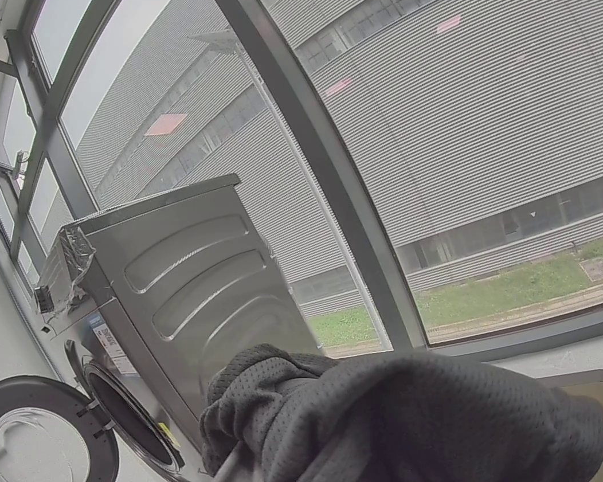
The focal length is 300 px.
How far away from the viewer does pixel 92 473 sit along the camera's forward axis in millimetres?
545

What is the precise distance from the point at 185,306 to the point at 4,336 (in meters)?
4.23

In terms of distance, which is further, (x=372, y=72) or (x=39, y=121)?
(x=39, y=121)

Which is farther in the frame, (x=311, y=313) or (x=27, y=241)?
(x=27, y=241)

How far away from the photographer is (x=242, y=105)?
98.9cm

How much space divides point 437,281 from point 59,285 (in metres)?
1.00

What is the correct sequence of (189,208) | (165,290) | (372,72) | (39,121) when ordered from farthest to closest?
(39,121) → (372,72) → (189,208) → (165,290)

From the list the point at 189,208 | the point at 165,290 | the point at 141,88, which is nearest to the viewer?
the point at 165,290

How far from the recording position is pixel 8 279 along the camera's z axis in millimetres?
2749

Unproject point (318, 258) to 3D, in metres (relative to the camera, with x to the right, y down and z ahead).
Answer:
(0.061, 0.061, 1.071)

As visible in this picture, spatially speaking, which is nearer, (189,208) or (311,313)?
(189,208)

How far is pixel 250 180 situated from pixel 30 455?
112.5 cm

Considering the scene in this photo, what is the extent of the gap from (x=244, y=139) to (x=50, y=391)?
3.262ft

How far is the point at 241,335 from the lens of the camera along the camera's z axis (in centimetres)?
51.1

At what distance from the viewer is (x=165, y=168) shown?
1256mm

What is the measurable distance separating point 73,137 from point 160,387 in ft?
6.26

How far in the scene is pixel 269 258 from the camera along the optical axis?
0.65m

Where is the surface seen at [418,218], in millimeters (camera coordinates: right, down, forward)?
(361, -73, 904)

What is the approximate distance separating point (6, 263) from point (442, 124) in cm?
472.7

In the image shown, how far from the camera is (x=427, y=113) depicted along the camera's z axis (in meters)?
0.80

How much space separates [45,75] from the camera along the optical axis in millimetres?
1434

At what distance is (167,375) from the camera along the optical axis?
14.66 inches

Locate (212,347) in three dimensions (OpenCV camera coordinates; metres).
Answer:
(-0.144, 0.173, 0.454)
